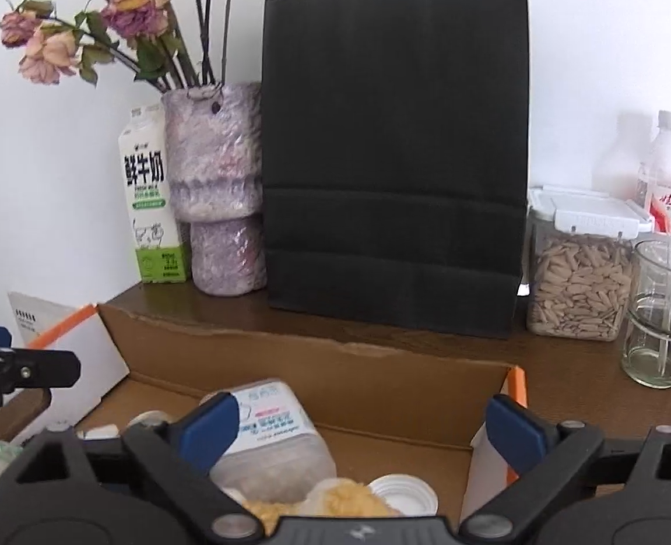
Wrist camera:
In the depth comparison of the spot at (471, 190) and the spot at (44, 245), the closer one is the spot at (471, 190).
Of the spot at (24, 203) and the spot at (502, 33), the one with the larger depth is the spot at (24, 203).
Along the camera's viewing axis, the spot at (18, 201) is 0.825 metres out.
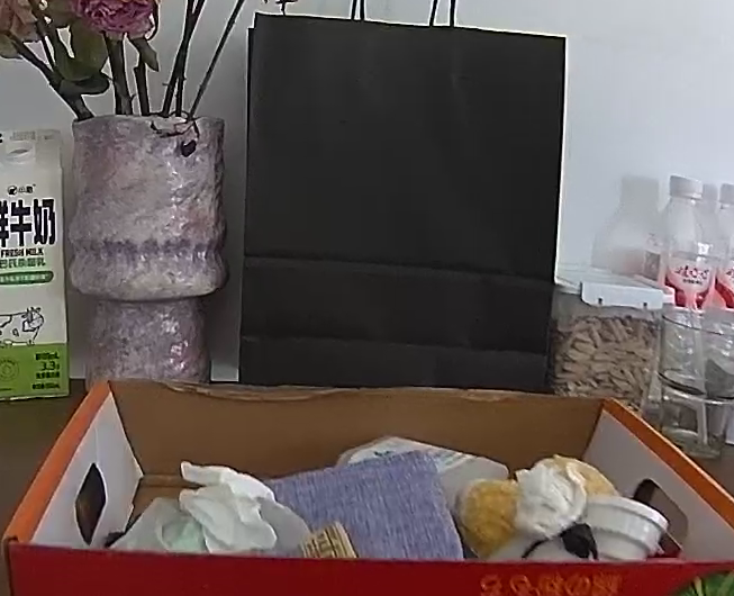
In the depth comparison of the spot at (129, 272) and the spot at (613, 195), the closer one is the spot at (129, 272).
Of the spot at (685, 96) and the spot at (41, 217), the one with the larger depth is the spot at (685, 96).
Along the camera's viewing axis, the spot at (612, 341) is 0.714 metres out.
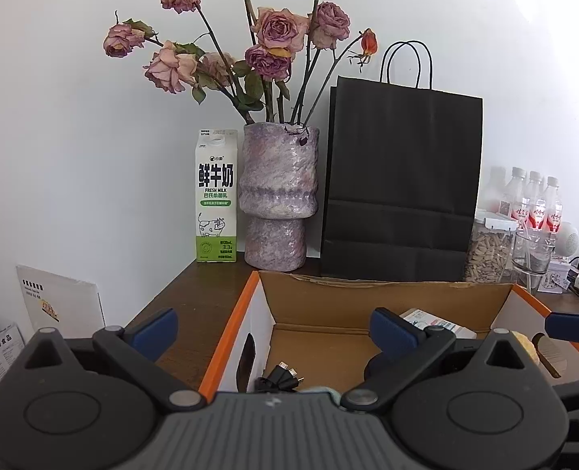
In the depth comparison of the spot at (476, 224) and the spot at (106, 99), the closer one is the spot at (476, 224).
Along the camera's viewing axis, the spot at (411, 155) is 0.445 metres out.
